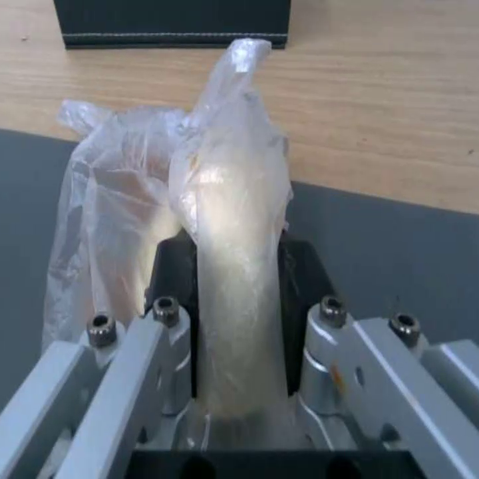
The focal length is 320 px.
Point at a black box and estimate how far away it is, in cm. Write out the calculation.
Position in the image: (92, 24)
Edges: (60, 24), (288, 24)
Size in pixels = 288 - 60 = 228 px
Real size ≈ 21.0 cm
Distance = focal length × real size / size in pixels = 320 × 21.0 / 228 = 29.5 cm
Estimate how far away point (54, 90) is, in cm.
25.0
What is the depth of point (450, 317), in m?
0.13
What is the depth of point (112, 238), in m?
0.14
